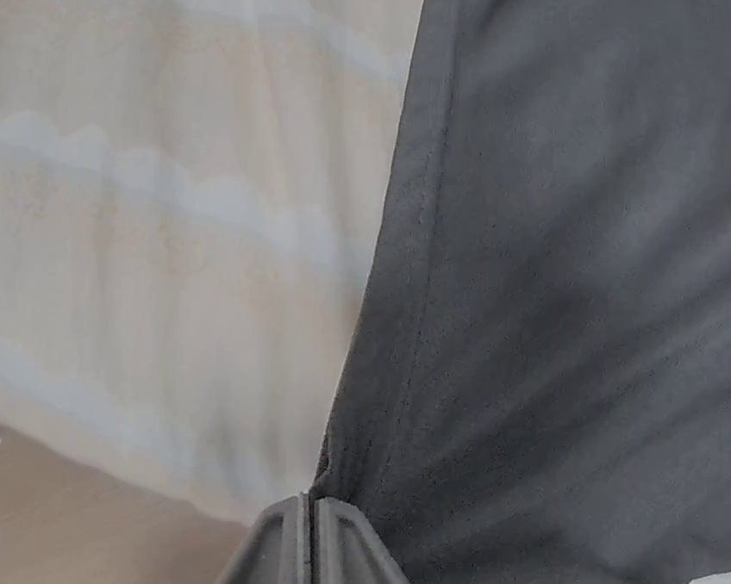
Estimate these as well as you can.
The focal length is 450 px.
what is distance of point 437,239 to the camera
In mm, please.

Close to 134 mm.

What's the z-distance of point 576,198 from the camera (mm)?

Close to 142 mm.

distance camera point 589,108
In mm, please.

Around 147 mm.

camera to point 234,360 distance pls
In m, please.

Maybe 0.126 m.

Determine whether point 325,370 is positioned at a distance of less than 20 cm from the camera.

yes

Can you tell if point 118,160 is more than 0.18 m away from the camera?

no

